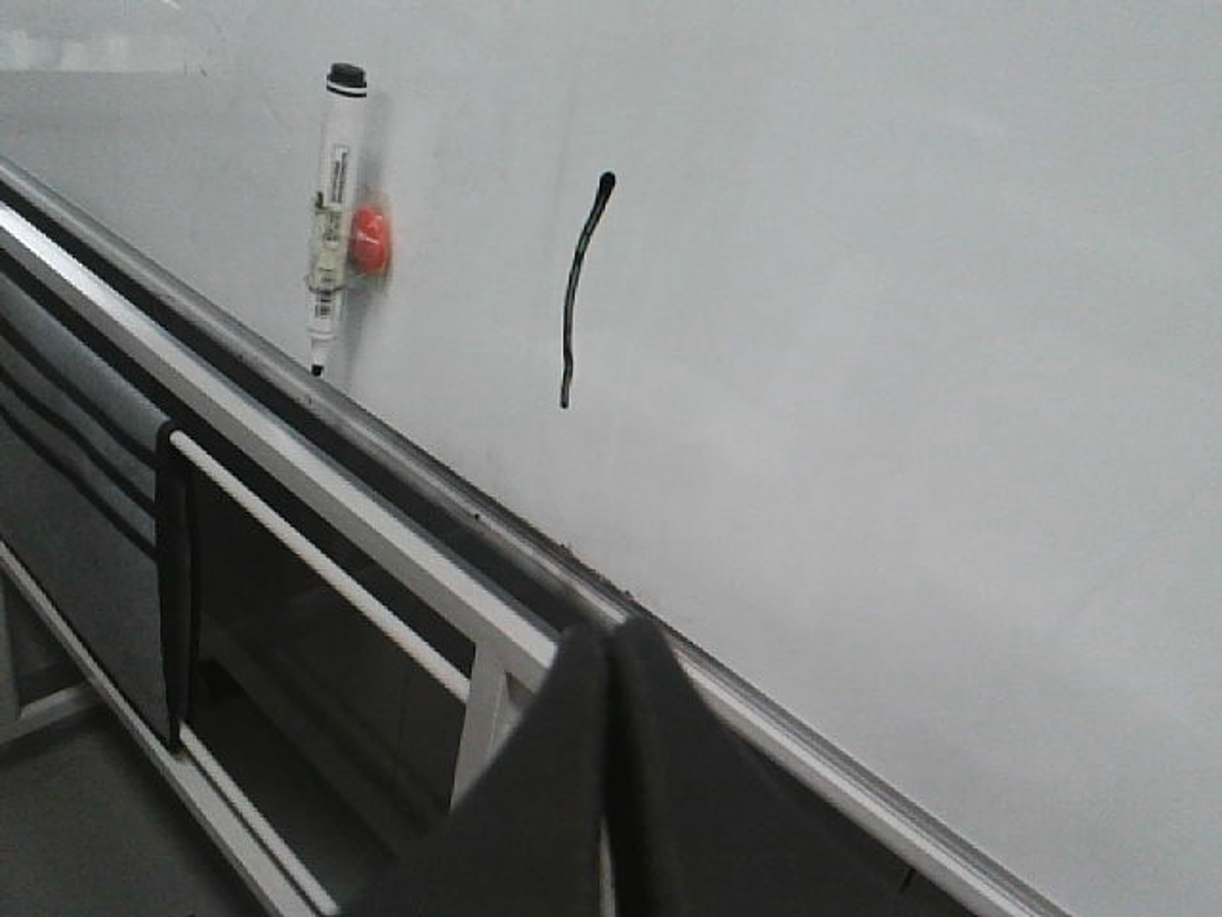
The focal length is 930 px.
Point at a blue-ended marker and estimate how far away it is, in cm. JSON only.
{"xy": [346, 81], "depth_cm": 35.6}
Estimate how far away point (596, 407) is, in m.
0.339
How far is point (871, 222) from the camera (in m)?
0.255
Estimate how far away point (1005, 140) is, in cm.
22.8
